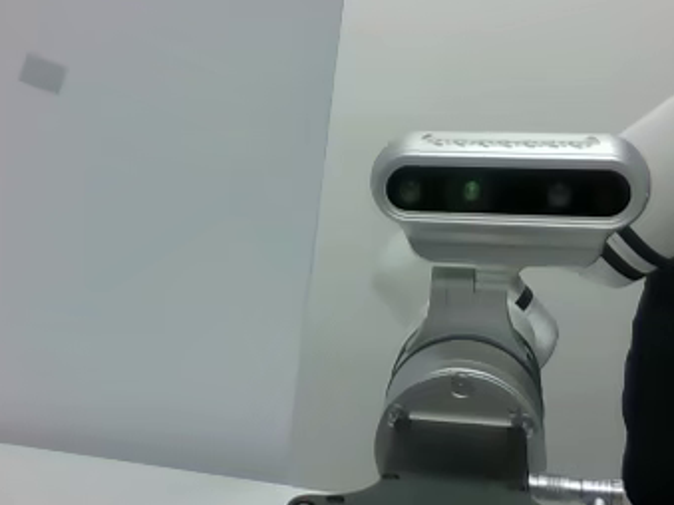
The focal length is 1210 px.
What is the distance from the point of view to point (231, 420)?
839 millimetres

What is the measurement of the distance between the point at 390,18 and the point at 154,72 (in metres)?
0.723

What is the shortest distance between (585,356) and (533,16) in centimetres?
40.6

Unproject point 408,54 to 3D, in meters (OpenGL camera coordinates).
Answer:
(0.085, 0.239, -1.488)

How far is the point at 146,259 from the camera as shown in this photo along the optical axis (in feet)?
2.700

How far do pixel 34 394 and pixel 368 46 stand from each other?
781 mm

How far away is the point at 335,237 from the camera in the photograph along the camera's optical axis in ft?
5.006

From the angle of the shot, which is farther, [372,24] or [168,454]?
[372,24]

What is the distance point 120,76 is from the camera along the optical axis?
803mm

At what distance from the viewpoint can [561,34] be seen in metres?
1.471

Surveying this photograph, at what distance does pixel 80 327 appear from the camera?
2.728 ft

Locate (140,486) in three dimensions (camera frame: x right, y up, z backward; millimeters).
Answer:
(-121, -144, -737)

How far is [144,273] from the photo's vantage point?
825mm

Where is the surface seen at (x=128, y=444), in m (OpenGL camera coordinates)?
(-0.147, -0.136, -0.841)

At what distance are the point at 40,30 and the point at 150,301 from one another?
19.7 centimetres

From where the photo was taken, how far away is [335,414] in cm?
155.5

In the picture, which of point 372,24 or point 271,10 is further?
point 372,24

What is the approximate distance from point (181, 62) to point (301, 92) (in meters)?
0.082

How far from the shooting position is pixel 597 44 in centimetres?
146.9

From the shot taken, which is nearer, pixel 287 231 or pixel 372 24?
pixel 287 231

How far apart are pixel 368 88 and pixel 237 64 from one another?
709 millimetres
